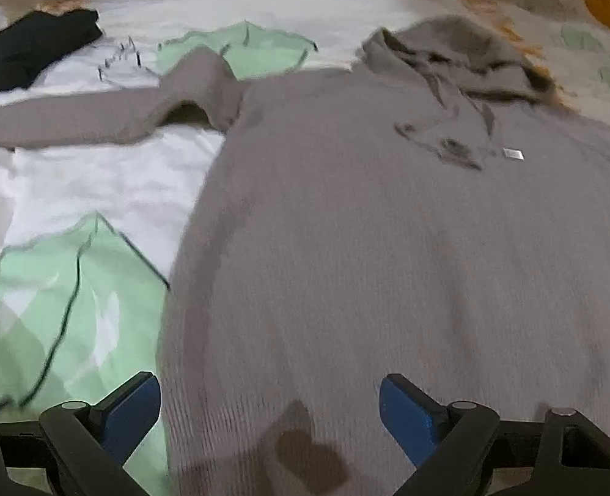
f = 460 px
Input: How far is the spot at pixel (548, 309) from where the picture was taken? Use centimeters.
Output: About 25.8 centimetres
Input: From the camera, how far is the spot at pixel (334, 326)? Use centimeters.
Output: About 24.2 centimetres
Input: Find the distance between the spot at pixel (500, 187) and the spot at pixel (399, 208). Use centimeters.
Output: About 10.1 centimetres
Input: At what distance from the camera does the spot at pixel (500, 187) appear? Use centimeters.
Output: About 34.9 centimetres
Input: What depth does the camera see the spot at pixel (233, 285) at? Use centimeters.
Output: About 25.6 centimetres
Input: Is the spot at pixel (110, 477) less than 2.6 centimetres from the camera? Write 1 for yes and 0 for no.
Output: 0
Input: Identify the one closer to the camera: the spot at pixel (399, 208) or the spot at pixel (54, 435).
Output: The spot at pixel (54, 435)
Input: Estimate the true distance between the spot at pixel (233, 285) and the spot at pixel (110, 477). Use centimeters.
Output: About 19.2 centimetres
